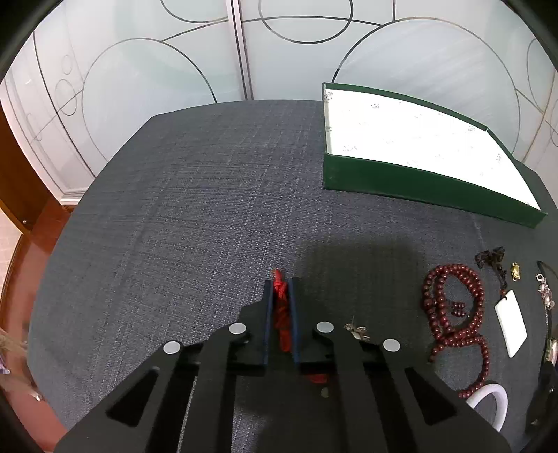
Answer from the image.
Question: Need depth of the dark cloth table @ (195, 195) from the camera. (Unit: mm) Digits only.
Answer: 185

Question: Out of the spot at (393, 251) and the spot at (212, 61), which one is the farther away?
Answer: spot at (212, 61)

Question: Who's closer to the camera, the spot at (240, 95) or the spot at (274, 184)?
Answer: spot at (274, 184)

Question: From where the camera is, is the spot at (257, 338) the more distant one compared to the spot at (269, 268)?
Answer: no

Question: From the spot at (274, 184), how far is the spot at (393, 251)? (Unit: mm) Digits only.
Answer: 113

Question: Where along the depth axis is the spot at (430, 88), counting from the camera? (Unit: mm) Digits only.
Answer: 255

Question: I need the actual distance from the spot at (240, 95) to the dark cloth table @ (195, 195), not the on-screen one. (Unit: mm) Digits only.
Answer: 289

